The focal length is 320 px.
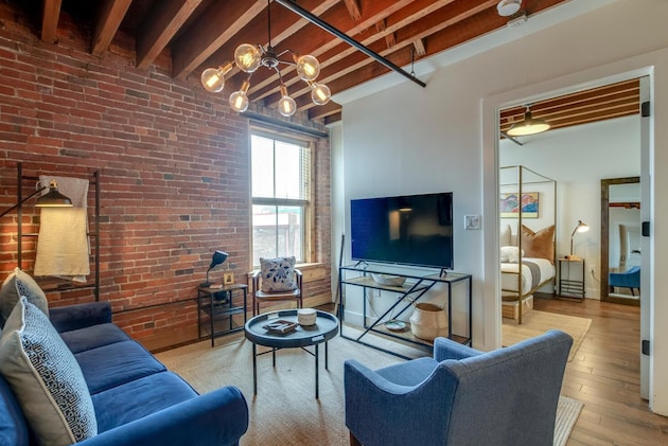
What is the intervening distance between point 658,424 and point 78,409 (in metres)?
3.02

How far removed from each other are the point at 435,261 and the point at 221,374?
211cm

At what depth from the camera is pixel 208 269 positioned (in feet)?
11.6

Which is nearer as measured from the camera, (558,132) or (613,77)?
(613,77)

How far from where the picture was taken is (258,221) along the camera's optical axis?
4.18 m

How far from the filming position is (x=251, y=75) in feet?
11.7

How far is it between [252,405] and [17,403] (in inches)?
56.4

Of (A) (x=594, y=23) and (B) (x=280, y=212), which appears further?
(B) (x=280, y=212)

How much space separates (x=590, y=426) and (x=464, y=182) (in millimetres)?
1962

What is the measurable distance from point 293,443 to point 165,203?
8.26ft

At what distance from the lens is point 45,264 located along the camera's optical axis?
2.55m

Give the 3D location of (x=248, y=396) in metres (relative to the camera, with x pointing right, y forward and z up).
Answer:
(-0.61, 2.30, -1.24)

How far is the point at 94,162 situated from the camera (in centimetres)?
287

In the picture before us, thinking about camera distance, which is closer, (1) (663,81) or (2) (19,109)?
(1) (663,81)

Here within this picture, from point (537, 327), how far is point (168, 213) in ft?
14.0

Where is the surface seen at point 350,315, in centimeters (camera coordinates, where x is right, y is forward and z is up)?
(20, 401, -115)

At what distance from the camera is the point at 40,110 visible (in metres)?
2.62

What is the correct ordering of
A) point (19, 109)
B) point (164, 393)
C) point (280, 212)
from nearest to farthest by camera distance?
point (164, 393), point (19, 109), point (280, 212)

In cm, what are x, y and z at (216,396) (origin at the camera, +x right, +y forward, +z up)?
(-44, 121, -65)

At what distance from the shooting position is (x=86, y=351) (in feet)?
6.65

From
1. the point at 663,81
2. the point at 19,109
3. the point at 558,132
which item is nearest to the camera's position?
the point at 663,81

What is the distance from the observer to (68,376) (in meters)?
1.11

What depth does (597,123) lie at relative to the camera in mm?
4909
